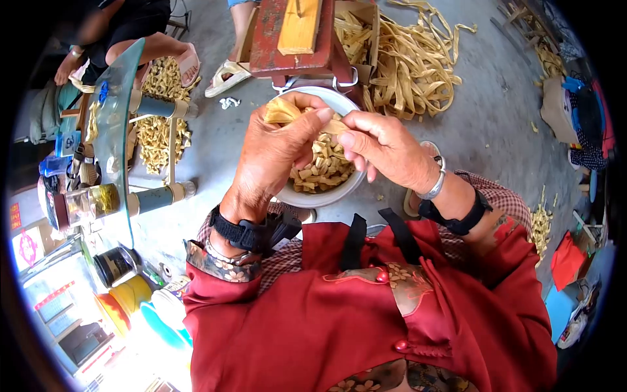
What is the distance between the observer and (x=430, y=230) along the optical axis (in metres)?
0.323

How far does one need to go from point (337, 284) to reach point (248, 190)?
0.134 m

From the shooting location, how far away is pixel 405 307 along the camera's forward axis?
0.505ft

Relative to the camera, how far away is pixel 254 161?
17.3 centimetres

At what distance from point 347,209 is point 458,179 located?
50.5 cm

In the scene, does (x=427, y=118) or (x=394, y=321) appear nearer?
(x=394, y=321)

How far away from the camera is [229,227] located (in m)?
0.195

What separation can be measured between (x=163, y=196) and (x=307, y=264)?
1.904ft

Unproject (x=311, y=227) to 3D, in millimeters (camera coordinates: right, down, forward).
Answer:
(-7, 68, 405)

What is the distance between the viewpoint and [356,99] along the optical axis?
44.2cm

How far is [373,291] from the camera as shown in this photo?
0.617ft

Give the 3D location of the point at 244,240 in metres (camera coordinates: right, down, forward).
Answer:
(-0.075, 0.049, 0.203)

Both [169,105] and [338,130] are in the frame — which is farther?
[169,105]

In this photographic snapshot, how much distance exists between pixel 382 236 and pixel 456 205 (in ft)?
0.556

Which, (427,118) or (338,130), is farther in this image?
(427,118)

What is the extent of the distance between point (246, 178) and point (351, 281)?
0.490 ft

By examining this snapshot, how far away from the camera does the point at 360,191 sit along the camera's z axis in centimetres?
64.3

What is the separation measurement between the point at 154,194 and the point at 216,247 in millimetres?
553

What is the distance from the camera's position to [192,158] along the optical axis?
0.730 metres

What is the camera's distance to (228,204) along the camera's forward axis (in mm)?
189

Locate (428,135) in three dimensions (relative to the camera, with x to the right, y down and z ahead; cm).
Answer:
(38.9, -20.1, 58.9)
